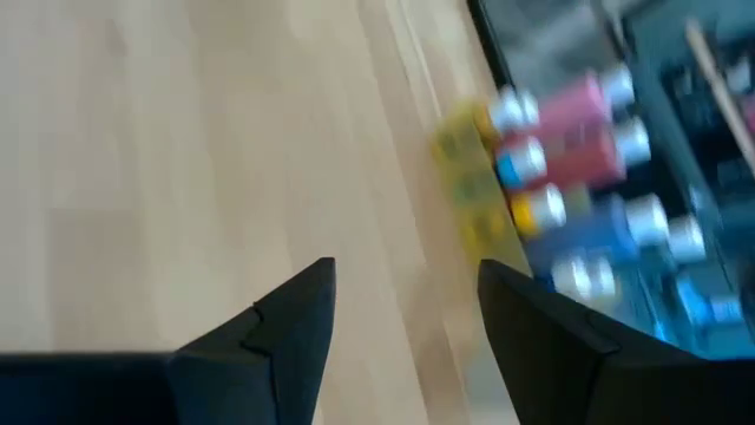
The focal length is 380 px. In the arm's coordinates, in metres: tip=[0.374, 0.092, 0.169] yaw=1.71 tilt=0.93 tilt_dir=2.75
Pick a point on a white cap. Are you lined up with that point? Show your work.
White cap: at (645, 213)
Going straight down, the gripper lands at: (233, 330)
Error right in the image ≈ 0.296 m
Error up in the image ≈ 0.102 m
Image right, in the arm's axes = (cos(yaw), sin(yaw)) = (cos(1.71), sin(1.71)) = (-0.139, 0.990)
Image up, in the arm's axes = (-sin(yaw), cos(yaw)) = (-0.990, -0.139)
Move = error right · image right + error up · image up = 0.296 · (-0.139, 0.990) + 0.102 · (-0.990, -0.139) = (-0.142, 0.279) m
Target = tip + move = (0.374, 0.092) + (-0.142, 0.279) = (0.232, 0.371) m
Distance to move = √((-0.142)² + 0.279²) = 0.313 m
Lined up (within 0.02 m)? 0.313 ≥ 0.02, so no
